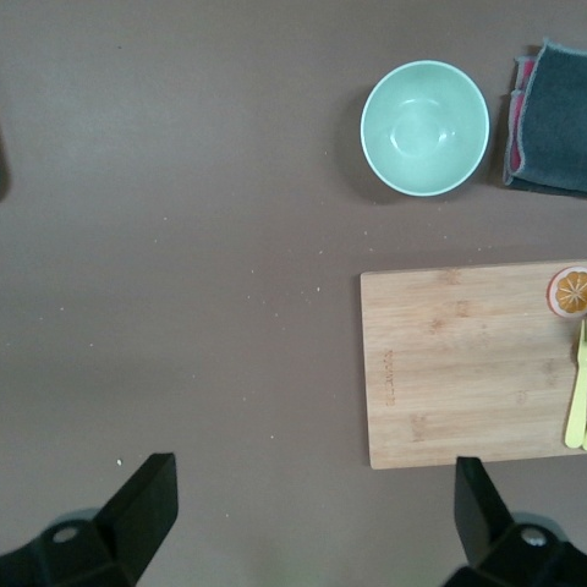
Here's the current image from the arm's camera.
the cutting board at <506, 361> horizontal side vs hand	Right
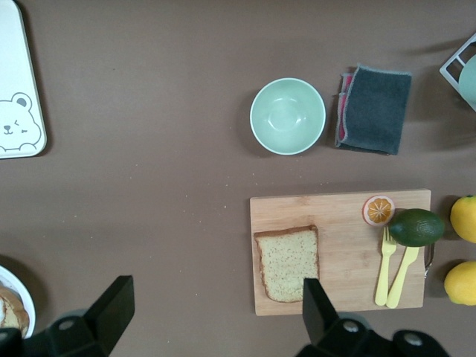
the bread at <288, 265> horizontal side vs hand	Right
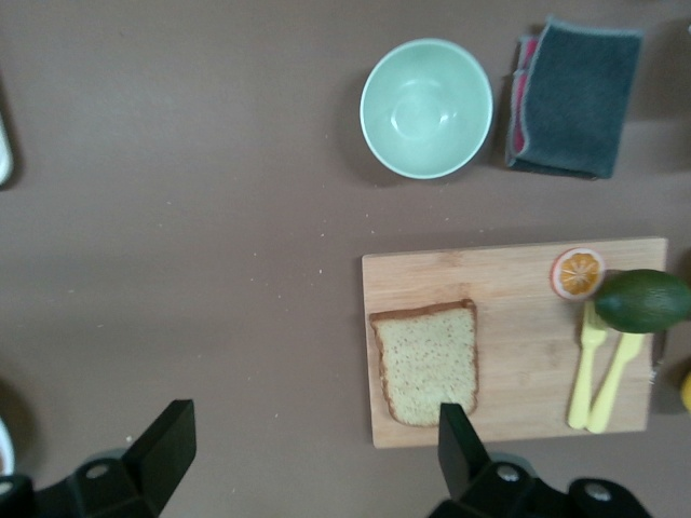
the wooden cutting board at <518, 389> horizontal side vs hand	Right
